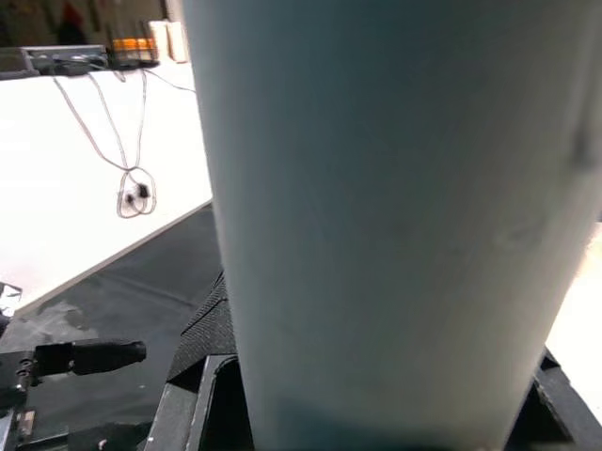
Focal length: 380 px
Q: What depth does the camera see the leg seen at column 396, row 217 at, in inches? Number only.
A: 1.6
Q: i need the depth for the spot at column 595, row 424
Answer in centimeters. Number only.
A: 5.9
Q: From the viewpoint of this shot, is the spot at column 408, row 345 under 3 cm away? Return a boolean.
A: False
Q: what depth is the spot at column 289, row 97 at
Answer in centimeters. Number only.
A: 3.9
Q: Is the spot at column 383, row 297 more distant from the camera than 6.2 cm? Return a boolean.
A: False
